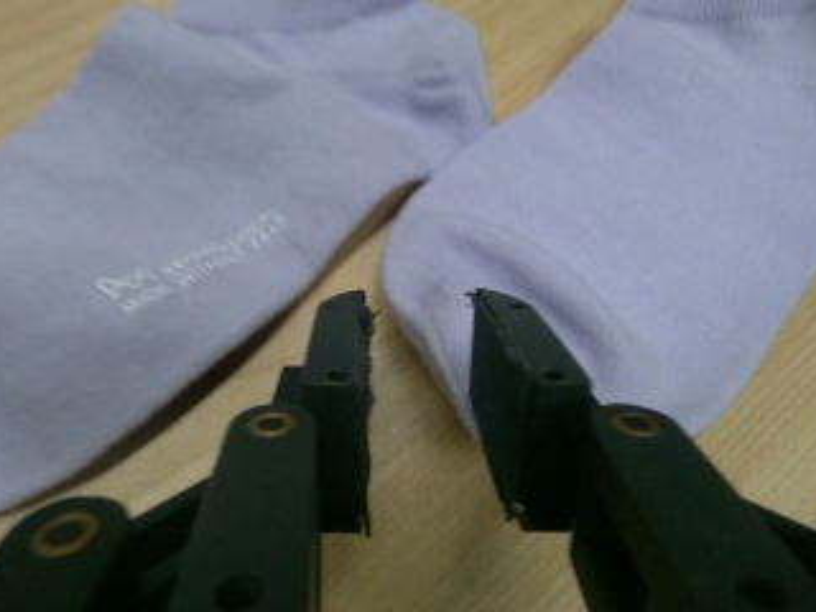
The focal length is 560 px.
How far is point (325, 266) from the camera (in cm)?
13.1
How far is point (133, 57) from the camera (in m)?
0.13
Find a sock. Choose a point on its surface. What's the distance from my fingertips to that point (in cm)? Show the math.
Where the fingertips would meet: at (409, 343), depth ≈ 11.4 cm
Sock: at (654, 205), depth ≈ 13.0 cm
Ahead = object depth - fingertip depth = 13.0 - 11.4 = 1.6 cm
Right of the fingertips ≈ 5.9 cm
Down from the fingertips ≈ -3.1 cm
Distance = sqrt(ahead^2 + right^2 + down^2) = sqrt(1.6^2 + 5.9^2 + (-3.1)^2) = 6.9 cm
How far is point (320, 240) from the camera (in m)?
0.13
